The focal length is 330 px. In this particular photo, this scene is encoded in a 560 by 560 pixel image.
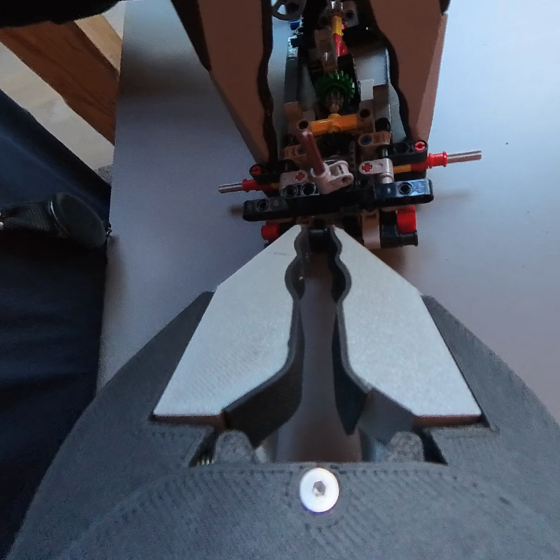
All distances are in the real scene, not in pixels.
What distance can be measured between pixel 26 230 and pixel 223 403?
15.1 centimetres

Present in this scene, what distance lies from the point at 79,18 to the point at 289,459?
0.348 m

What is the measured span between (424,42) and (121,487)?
0.165 metres

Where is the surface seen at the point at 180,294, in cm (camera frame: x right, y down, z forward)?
(-5.3, 0.7, 19.0)

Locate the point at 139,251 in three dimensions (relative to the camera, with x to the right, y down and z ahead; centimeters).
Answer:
(-8.2, -1.8, 20.9)

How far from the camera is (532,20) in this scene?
0.172m

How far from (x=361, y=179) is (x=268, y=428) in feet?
0.340

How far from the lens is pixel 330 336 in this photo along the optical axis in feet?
0.512

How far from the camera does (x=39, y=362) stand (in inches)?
6.44

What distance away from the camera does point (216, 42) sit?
0.135 meters

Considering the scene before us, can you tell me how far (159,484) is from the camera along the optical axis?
55mm

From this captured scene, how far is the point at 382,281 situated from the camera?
0.098 m

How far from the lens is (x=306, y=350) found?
0.158 meters

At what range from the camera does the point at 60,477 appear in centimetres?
6.1

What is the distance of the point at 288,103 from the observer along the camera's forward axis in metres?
0.175

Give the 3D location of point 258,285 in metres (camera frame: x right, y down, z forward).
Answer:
(-0.005, 0.001, 0.100)
